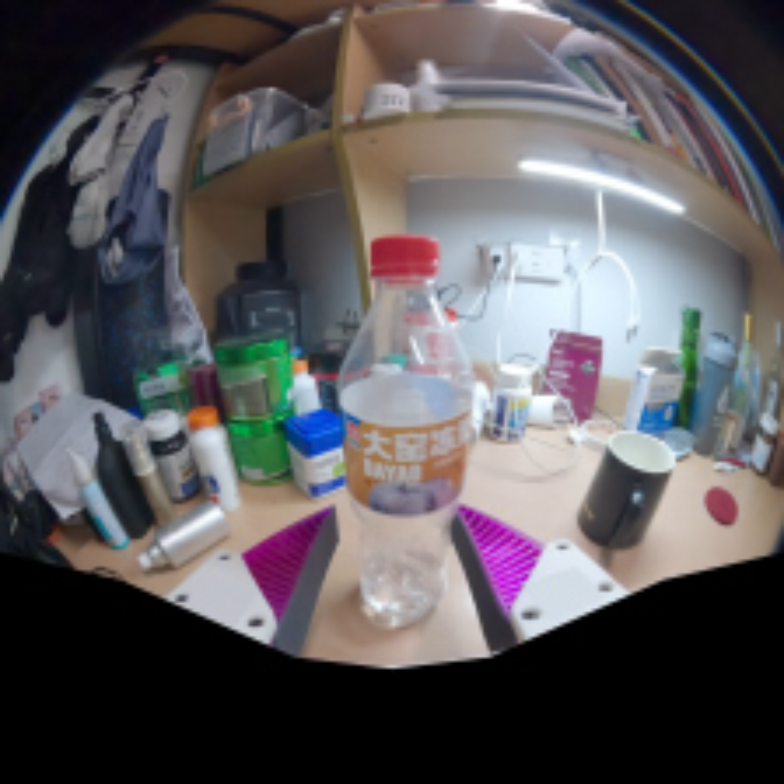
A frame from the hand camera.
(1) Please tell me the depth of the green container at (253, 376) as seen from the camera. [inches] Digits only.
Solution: 12.0
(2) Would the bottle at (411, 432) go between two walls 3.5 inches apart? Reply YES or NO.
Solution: YES.
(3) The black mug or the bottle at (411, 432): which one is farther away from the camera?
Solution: black mug
